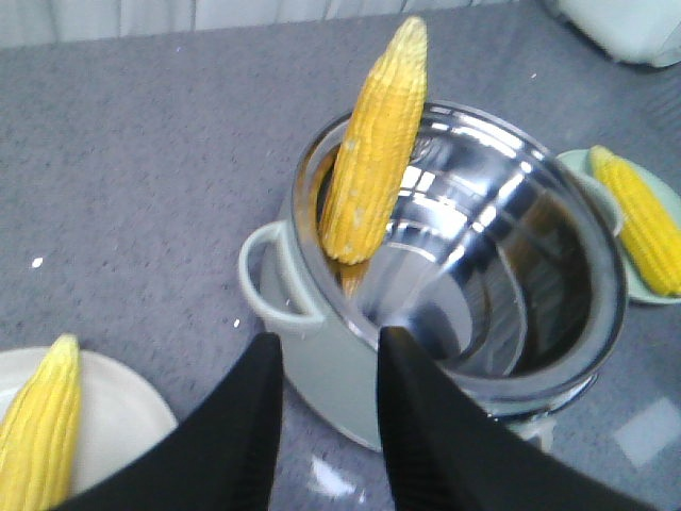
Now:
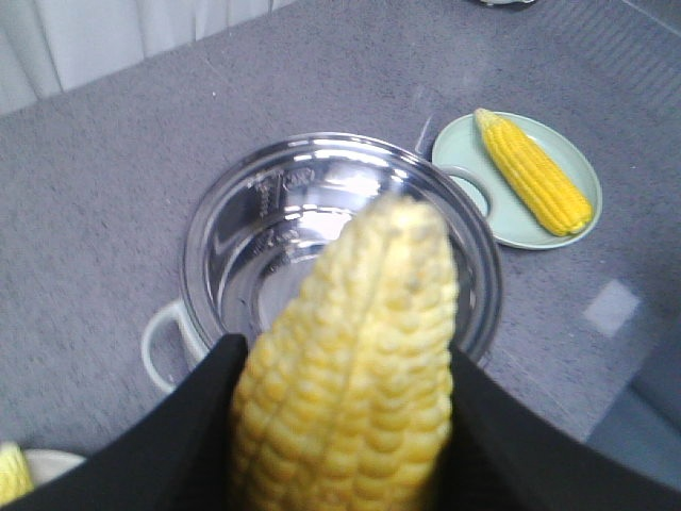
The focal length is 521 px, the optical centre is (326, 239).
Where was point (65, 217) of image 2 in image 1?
[168, 141]
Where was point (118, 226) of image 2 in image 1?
[217, 163]
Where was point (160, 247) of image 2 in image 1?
[252, 193]
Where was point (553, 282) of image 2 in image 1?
[646, 341]
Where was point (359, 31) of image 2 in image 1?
[481, 51]
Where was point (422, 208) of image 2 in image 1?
moved
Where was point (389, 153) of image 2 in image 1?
[521, 145]
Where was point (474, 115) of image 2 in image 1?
[588, 151]
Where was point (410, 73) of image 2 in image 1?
[526, 102]
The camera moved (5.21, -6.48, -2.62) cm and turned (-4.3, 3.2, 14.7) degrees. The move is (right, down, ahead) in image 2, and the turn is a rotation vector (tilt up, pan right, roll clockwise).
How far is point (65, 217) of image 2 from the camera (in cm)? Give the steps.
Match in image 1: (168, 141)
Lens distortion: small
Without the rotation = (168, 141) rotated by (4.3, -3.2, -14.7) degrees = (108, 147)
Shift in y = 147 - 217 = -70 px
Pixels from centre = 147 - 239 = -92 px
Depth = (focal length · move down - pixels from centre · move ahead) / shift = (521 · (-6.48) - (-92) · (-2.62)) / (-70) = (-3376.08 - 241.04) / (-70) = -3617.12 / (-70) = 51.7 cm
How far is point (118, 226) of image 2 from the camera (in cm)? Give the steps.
Match in image 1: (217, 163)
Lens distortion: small
Without the rotation = (217, 163) rotated by (4.3, -3.2, -14.7) degrees = (164, 157)
Shift in y = 157 - 226 = -69 px
Pixels from centre = 157 - 239 = -82 px
Depth = (focal length · move down - pixels from centre · move ahead) / shift = (521 · (-6.48) - (-82) · (-2.62)) / (-69) = (-3376.08 - 214.84) / (-69) = -3590.92 / (-69) = 52.0 cm
